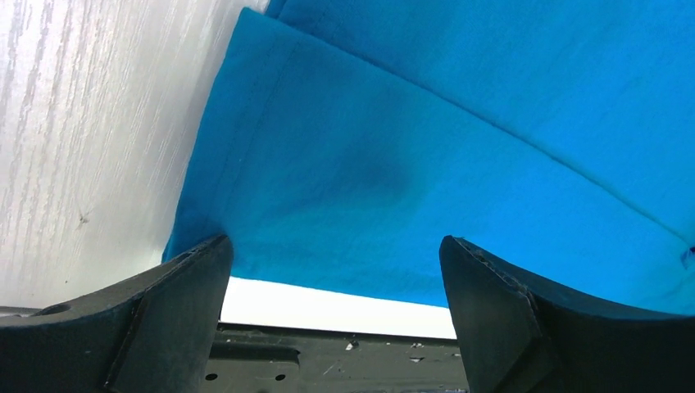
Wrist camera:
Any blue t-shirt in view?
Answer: yes
